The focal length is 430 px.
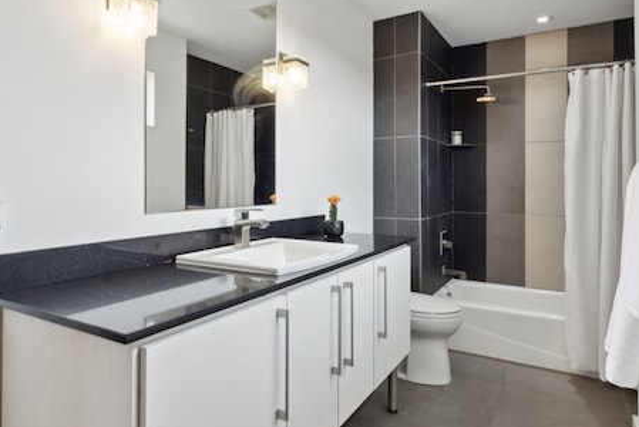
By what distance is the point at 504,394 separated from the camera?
253cm

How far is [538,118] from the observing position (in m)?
3.34

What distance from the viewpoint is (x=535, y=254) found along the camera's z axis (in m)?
3.43

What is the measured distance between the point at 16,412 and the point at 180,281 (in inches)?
20.0

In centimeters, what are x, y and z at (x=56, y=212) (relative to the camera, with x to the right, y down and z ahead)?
(-79, -1, 127)

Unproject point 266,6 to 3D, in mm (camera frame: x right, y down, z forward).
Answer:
(-264, -1038, 2054)

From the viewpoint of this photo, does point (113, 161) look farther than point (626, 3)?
No

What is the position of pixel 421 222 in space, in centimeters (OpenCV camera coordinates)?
(72, 6, 300)

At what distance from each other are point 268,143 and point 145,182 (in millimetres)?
746

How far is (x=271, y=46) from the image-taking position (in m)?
2.09

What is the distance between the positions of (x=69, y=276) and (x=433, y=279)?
260 centimetres

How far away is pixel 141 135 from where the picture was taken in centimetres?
150

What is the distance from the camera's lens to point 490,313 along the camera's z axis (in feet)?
10.0

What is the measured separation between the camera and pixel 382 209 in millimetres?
3130

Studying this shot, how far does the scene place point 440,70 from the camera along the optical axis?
337 centimetres

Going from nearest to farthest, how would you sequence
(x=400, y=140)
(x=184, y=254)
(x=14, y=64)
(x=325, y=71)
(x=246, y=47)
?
(x=14, y=64) → (x=184, y=254) → (x=246, y=47) → (x=325, y=71) → (x=400, y=140)

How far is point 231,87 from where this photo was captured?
190 centimetres

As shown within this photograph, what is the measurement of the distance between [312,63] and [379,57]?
88 cm

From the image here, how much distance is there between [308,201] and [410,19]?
5.17ft

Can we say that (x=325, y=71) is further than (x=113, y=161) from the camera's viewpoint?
Yes

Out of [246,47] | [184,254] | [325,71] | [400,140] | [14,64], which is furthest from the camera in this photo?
[400,140]

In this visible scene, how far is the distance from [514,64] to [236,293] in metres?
3.24
